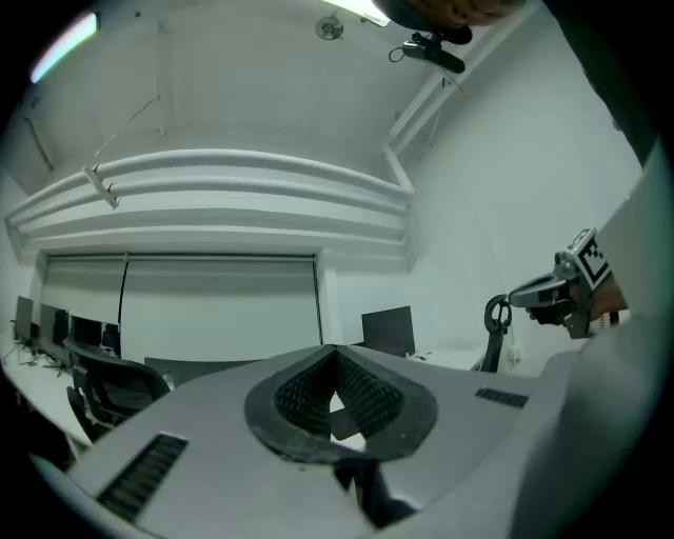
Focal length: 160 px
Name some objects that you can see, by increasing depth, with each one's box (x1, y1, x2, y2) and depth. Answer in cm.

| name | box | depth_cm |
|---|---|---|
| black monitor | [362, 306, 415, 357] | 104.8 |
| white pipe | [382, 144, 415, 195] | 120.2 |

